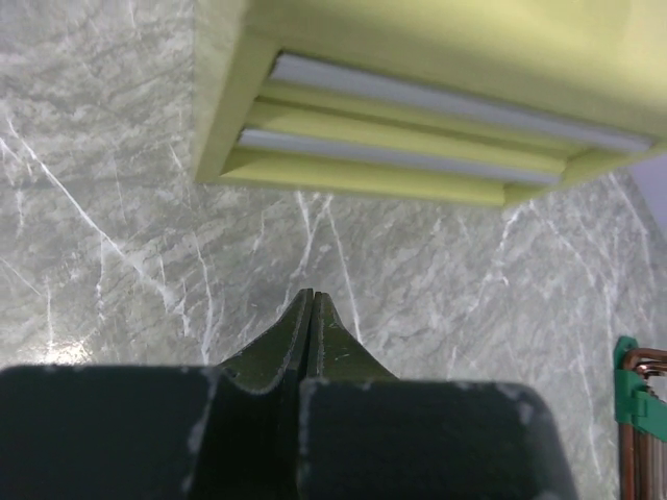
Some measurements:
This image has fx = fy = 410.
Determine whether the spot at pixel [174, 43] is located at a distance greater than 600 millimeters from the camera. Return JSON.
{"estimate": false}
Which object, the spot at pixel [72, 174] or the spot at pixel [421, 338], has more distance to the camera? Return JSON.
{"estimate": "spot at pixel [421, 338]"}
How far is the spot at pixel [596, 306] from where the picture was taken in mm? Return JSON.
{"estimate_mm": 408}
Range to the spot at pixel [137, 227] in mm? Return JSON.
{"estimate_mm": 246}
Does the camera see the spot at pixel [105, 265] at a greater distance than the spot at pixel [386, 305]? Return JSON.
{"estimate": false}
